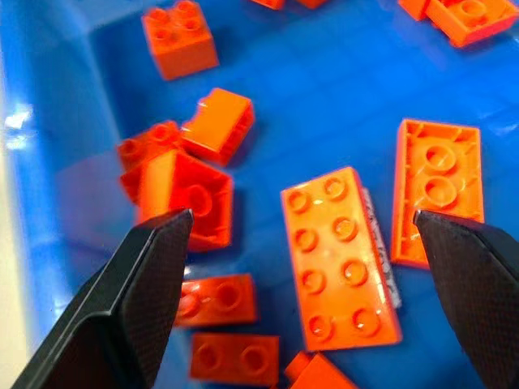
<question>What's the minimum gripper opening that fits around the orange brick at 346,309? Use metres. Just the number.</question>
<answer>0.031</answer>
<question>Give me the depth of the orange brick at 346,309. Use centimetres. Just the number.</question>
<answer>10.9</answer>
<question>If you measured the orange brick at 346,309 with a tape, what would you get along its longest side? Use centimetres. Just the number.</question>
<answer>6.2</answer>
